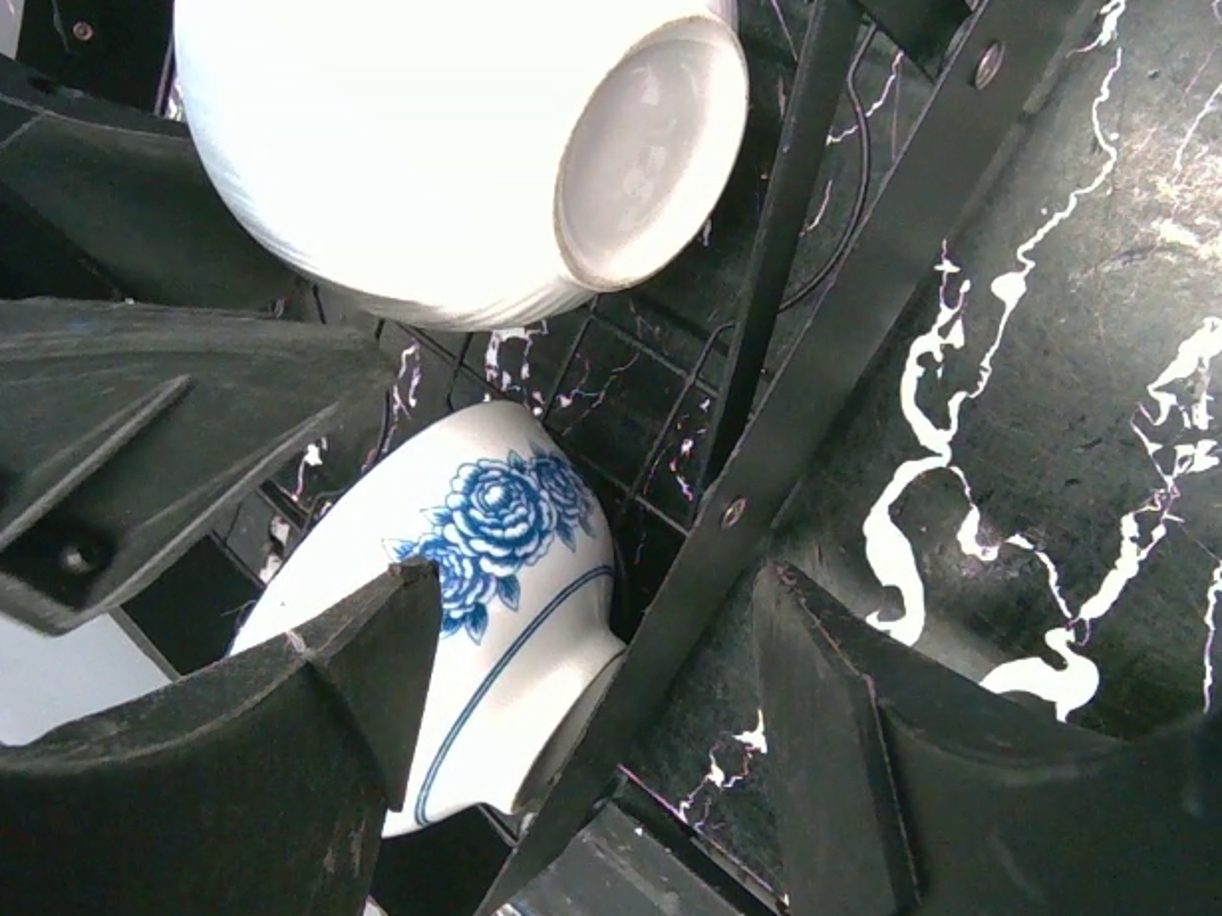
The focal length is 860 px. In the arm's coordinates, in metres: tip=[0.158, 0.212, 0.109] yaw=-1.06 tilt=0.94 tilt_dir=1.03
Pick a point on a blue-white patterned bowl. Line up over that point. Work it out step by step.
Blue-white patterned bowl: at (477, 503)
Going straight down, the gripper lands at: (702, 542)
Offset right in the image ~ -0.040 m
Offset up in the image ~ 0.008 m
Image right, in the arm's axes = (cos(yaw), sin(yaw)) = (cos(-1.06), sin(-1.06)) = (0.489, -0.872)
Image up, in the arm's axes = (-sin(yaw), cos(yaw)) = (0.872, 0.489)
Move = offset right * image right + offset up * image up = -0.040 * (0.489, -0.872) + 0.008 * (0.872, 0.489) = (-0.013, 0.039) m
New position = tip + move = (0.158, 0.212) + (-0.013, 0.039) = (0.145, 0.251) m
Distance to move = sqrt((-0.013)**2 + 0.039**2) = 0.041 m
Already lined up (within 0.02 m)? 0.041 >= 0.02, so no
